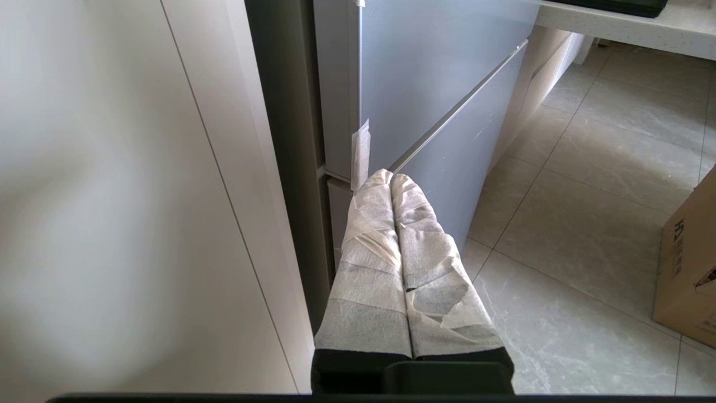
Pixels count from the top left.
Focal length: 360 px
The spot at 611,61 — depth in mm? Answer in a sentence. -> From the viewpoint of this photo, the spot at 611,61 is 2300 millimeters away.
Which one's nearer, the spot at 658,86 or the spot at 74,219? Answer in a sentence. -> Out of the spot at 658,86 and the spot at 74,219, closest to the camera is the spot at 74,219.
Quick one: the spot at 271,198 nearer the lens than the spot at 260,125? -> No.
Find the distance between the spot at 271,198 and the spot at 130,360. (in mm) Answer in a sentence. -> The actual distance between the spot at 271,198 and the spot at 130,360 is close to 186 millimeters.
